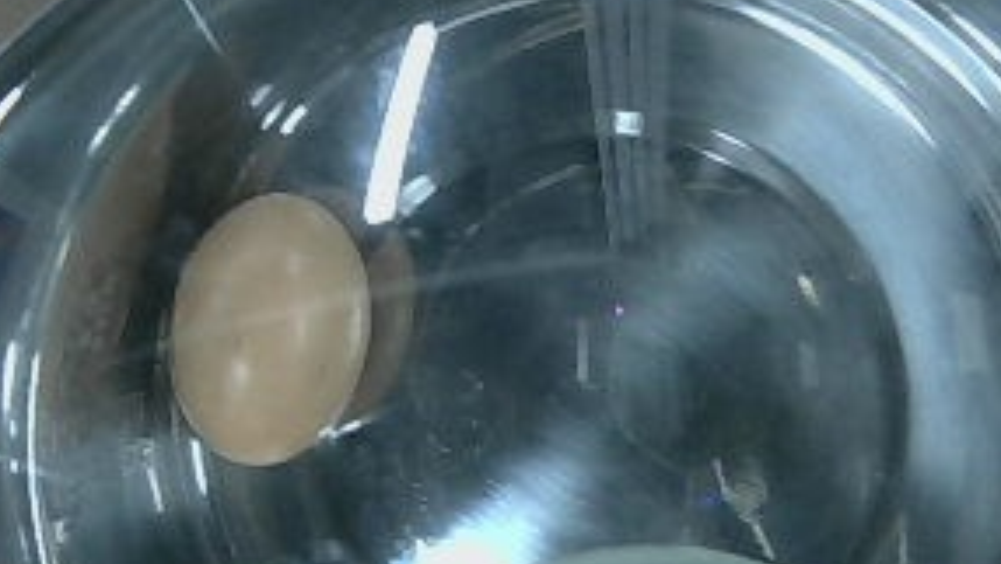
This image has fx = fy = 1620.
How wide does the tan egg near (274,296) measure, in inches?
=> 1.3
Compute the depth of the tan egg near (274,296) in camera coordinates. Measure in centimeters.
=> 26.9
